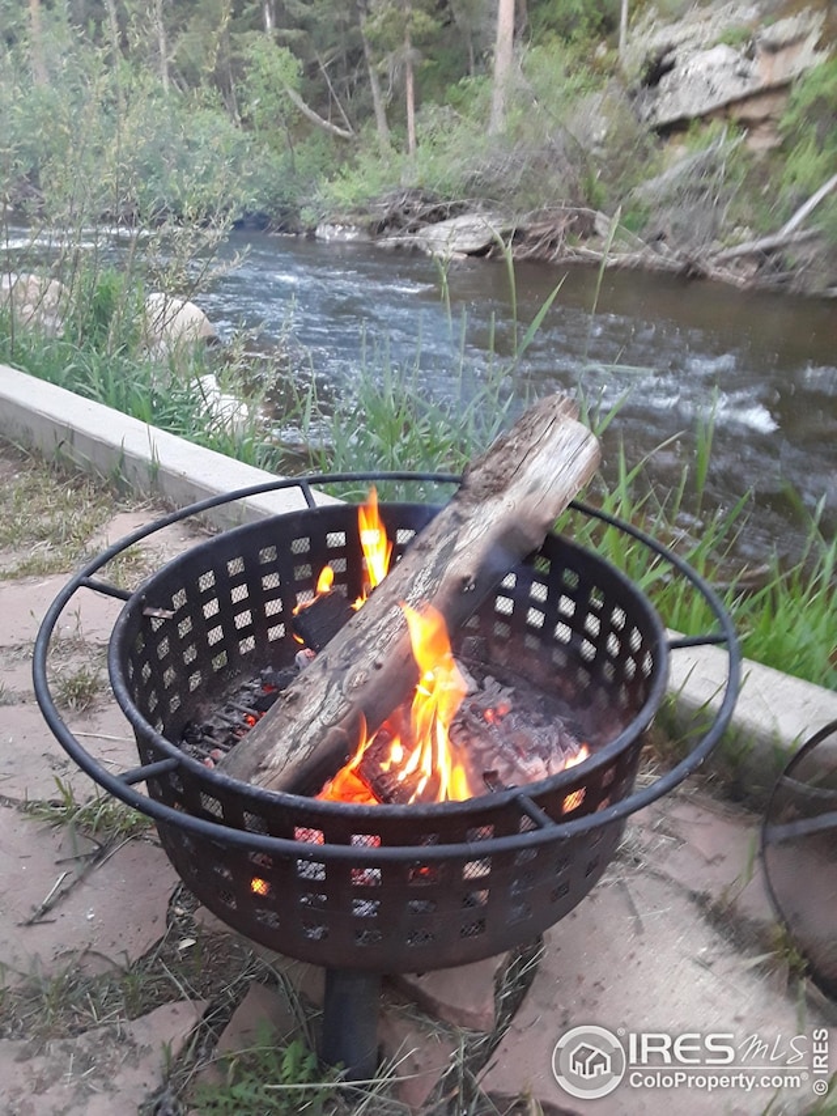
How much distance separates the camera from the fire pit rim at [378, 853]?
106.6 centimeters.
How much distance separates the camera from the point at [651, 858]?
156.0 centimeters.
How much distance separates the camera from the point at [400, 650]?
136.1 centimeters.
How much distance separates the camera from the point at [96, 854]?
155.7 centimeters.
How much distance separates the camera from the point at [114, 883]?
151.6 centimeters.
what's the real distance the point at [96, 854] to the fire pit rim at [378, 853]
65.0 centimeters.
